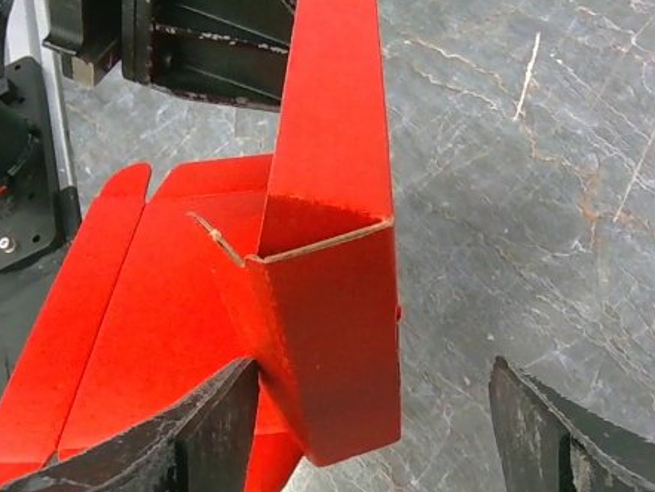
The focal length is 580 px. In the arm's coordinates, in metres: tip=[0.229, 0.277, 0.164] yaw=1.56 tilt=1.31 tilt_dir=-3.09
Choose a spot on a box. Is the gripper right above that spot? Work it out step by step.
Box: pixel (339, 330)
Where the gripper would land: (371, 372)
Offset right in the picture ~ 0.000 m
Offset up in the picture ~ -0.001 m
Picture right, in the arm's axes = (cos(yaw), sin(yaw)) = (cos(1.56), sin(1.56)) = (0.011, 1.000)
Picture up, in the arm's axes = (-sin(yaw), cos(yaw)) = (-1.000, 0.011)
Move = offset right * picture right + offset up * picture up = 0.000 * (0.011, 1.000) + (-0.001) * (-1.000, 0.011) = (0.001, 0.000) m
Target = tip + move = (0.229, 0.277) + (0.001, 0.000) = (0.230, 0.277) m
Length of the move = sqrt(0.001**2 + 0.000**2) = 0.001 m
Lined up (within 0.02 m)? 0.001 < 0.02, so yes
